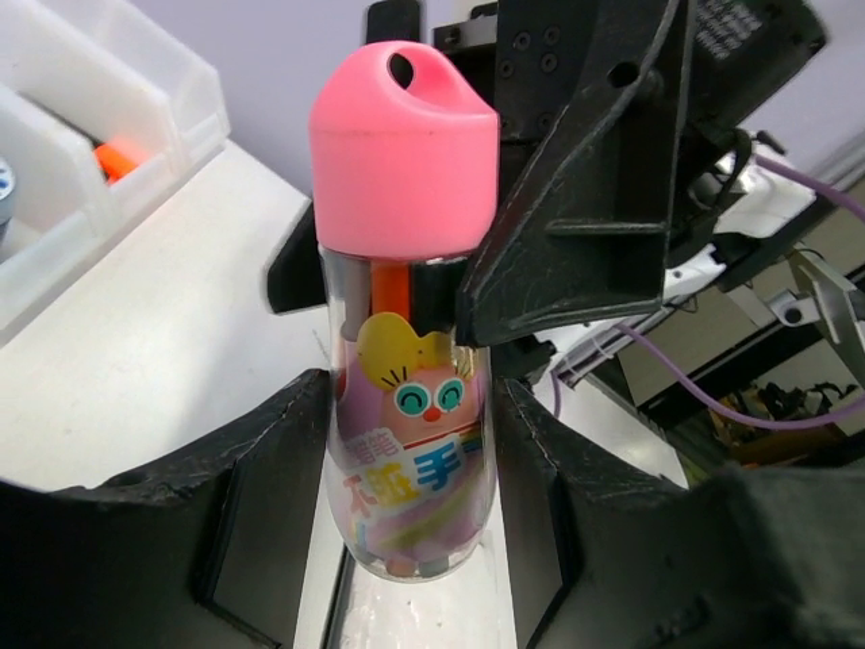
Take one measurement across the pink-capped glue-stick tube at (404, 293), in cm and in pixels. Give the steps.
True size ≈ 13.2 cm
Edges: (404, 42), (404, 580)
Apparent size = 580 - 42 = 538 px
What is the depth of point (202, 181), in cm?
55.7
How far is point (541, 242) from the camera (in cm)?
12.5
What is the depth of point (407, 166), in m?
0.108
